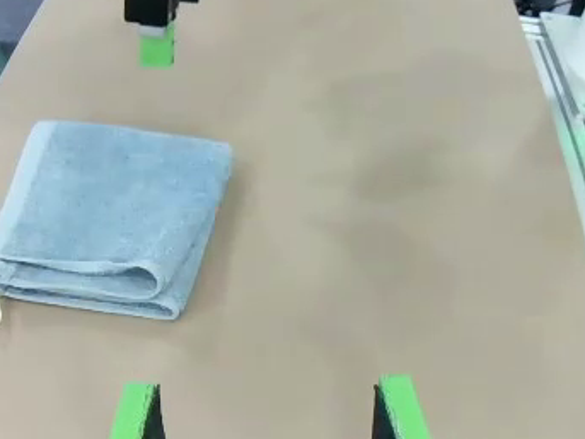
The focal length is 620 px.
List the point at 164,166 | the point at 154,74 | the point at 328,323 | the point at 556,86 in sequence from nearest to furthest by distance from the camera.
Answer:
1. the point at 328,323
2. the point at 164,166
3. the point at 154,74
4. the point at 556,86

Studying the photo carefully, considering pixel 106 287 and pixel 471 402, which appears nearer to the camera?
pixel 471 402

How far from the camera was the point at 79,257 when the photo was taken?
488 millimetres

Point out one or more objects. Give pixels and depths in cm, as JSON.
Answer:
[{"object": "folded pale blue towel", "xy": [113, 217], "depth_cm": 50.6}]

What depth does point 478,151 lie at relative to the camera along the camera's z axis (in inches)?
22.27

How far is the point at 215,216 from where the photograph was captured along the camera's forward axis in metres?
0.518

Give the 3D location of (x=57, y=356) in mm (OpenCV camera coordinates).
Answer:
(-177, 102, 436)

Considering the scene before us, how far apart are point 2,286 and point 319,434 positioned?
0.282m

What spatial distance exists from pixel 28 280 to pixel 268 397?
0.219 meters

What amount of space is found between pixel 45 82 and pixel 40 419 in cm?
37.8

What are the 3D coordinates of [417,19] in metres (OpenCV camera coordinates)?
(0.146, -0.234, 0.691)

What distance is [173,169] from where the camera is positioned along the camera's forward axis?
1.748 ft

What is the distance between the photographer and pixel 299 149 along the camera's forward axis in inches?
22.14

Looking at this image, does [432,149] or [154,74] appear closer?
[432,149]

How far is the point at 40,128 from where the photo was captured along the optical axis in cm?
54.0

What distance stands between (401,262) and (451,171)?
0.367 ft

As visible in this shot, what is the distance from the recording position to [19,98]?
0.615 meters

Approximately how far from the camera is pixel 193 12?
695 millimetres
